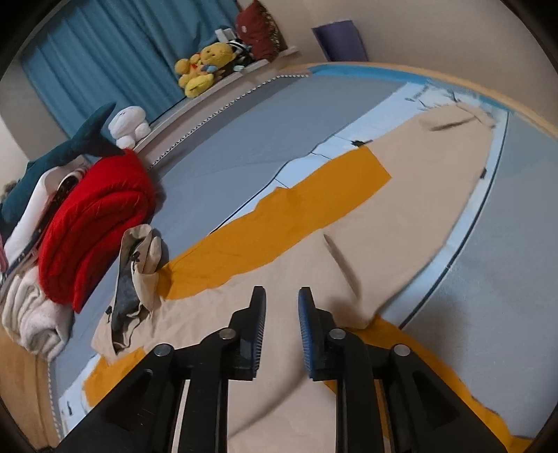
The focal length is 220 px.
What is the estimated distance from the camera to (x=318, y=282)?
0.749 ft

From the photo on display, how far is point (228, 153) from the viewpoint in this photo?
0.551 m

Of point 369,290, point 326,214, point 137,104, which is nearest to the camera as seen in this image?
point 369,290

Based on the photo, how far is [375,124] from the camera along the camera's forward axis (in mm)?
371

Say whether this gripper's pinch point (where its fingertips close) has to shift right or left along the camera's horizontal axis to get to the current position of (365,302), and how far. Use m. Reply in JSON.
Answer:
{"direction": "right", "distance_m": 0.081}

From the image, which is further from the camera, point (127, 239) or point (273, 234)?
point (127, 239)

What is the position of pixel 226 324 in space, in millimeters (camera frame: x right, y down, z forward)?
(-68, 114, 254)

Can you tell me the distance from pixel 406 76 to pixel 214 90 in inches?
33.00

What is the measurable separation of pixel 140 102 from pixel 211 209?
57.19 inches

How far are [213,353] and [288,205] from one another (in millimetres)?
265

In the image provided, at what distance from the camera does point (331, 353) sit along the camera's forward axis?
0.240 ft

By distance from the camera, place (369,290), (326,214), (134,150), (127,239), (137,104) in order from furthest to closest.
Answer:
(137,104) → (134,150) → (127,239) → (326,214) → (369,290)

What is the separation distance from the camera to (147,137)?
0.794 m

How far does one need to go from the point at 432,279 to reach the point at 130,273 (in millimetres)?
464

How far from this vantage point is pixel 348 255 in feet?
0.756

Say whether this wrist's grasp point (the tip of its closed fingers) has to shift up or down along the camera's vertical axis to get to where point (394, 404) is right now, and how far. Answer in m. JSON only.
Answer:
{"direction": "down", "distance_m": 0.020}

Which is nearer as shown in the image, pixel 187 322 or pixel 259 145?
pixel 187 322

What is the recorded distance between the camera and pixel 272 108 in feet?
2.080

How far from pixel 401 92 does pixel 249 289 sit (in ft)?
1.956

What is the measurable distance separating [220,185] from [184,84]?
869 millimetres

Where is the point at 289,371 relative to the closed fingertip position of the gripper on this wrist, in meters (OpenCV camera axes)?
(0.009, 0.103, 0.061)

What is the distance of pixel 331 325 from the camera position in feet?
0.287

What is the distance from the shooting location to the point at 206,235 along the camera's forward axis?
386 mm

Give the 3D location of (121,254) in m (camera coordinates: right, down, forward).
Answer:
(-0.378, 0.045, 0.410)

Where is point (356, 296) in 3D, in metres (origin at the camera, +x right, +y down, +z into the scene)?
(0.075, 0.060, 0.197)

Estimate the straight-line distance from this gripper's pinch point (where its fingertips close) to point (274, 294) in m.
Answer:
0.124
